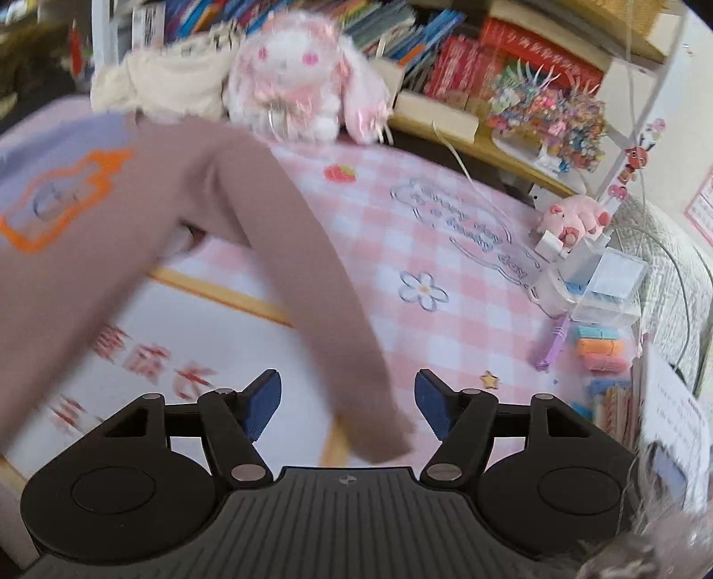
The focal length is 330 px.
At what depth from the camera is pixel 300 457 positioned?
171 mm

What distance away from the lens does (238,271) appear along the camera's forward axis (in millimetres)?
244

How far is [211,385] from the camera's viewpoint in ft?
0.612

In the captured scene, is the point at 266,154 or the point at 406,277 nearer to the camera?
the point at 406,277

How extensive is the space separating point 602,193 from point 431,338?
354 mm

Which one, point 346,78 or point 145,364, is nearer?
point 145,364

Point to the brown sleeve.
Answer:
(312,286)

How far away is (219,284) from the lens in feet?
0.768

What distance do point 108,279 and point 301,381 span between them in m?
0.171

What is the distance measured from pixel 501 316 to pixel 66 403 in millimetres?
341

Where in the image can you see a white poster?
(155, 346)

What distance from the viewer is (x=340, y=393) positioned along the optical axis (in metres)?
0.201

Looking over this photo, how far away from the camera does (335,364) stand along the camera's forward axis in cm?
21.1

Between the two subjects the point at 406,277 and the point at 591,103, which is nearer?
the point at 406,277

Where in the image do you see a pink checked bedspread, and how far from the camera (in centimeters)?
(401, 250), 29.4 centimeters

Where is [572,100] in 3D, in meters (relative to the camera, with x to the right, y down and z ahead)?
(0.322, -0.278, 0.326)

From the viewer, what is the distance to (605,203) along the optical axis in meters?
0.336

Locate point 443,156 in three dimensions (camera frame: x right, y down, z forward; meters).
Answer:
(0.140, -0.199, 0.428)

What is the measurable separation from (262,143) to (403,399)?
1.091 ft

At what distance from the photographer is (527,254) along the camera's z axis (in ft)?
1.098
